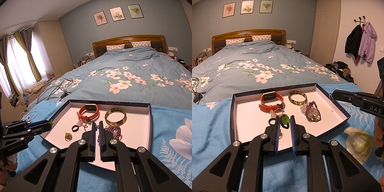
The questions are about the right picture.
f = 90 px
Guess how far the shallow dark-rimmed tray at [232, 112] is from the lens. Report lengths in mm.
192

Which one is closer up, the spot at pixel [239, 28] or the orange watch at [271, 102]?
orange watch at [271, 102]

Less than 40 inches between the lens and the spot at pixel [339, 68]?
no

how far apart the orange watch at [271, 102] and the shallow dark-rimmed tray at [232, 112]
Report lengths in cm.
11.9

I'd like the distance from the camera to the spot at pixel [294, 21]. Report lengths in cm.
176.5

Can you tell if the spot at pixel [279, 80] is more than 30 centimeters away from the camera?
yes

